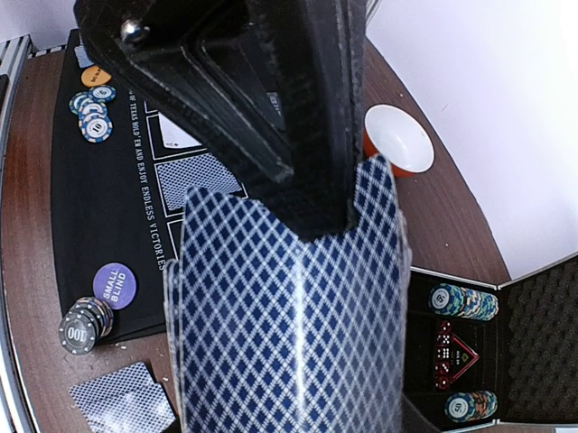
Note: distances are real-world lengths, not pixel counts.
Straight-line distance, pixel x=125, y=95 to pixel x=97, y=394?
364mm
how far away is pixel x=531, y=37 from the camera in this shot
323mm
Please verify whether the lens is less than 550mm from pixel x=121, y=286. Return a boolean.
True
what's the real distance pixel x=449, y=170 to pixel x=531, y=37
282mm
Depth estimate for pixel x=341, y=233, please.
68mm
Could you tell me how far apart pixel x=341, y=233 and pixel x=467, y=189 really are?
529mm
